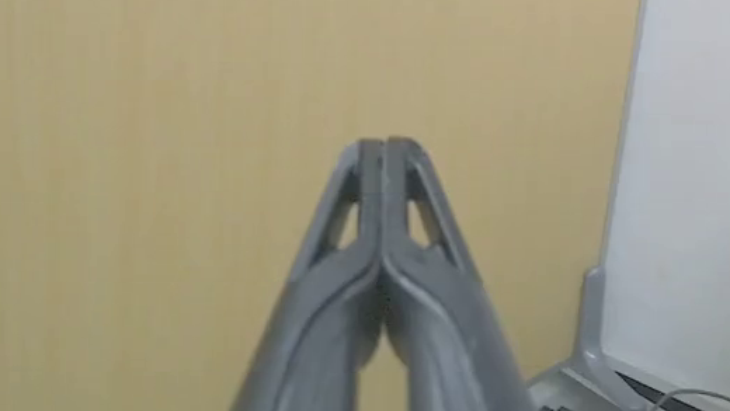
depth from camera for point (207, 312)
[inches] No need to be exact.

27 inches.

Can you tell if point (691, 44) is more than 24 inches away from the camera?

Yes.

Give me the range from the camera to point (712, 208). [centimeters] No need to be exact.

106 centimeters.

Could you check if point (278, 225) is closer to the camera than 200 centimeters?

Yes.

